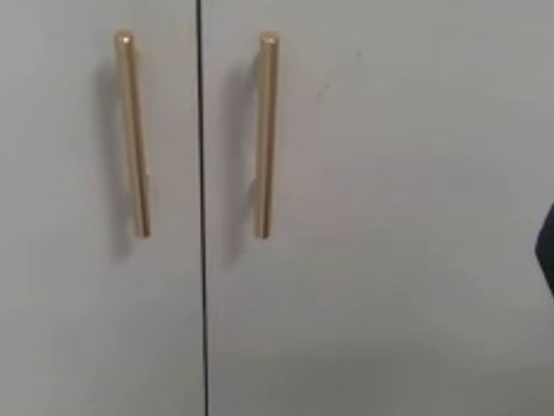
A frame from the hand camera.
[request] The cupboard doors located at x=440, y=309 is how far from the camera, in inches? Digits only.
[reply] 23.3
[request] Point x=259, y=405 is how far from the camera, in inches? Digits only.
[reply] 25.5
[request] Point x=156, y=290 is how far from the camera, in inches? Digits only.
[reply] 21.6
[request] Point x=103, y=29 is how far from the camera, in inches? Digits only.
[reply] 16.4
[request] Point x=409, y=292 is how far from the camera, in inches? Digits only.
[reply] 22.6
